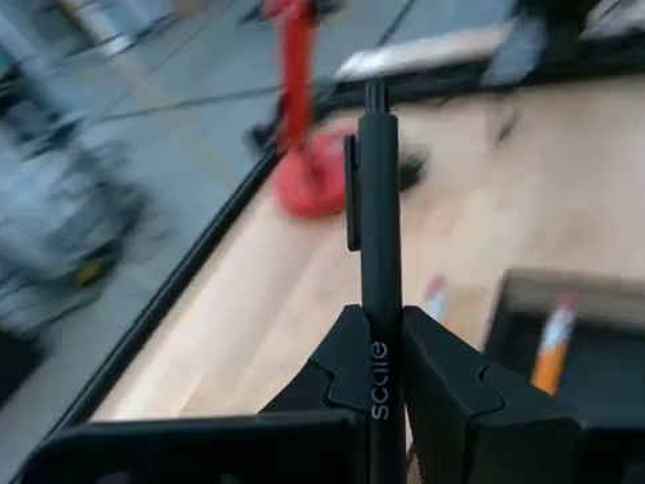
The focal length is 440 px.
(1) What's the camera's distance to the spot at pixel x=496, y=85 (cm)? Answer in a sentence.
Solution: Along the camera's viewing axis, the spot at pixel x=496, y=85 is 50 cm out.
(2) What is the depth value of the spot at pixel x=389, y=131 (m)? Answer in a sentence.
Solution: The spot at pixel x=389, y=131 appears at a camera distance of 0.10 m.
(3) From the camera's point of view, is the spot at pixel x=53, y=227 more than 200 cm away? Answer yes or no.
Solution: Yes.
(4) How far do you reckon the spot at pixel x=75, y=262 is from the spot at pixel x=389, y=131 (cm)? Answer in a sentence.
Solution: The 3D distance between the spot at pixel x=75, y=262 and the spot at pixel x=389, y=131 comes to 281 cm.
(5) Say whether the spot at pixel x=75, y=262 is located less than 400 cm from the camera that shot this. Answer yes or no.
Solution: Yes.
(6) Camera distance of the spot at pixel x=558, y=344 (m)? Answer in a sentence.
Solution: The camera sees the spot at pixel x=558, y=344 at a depth of 0.27 m.
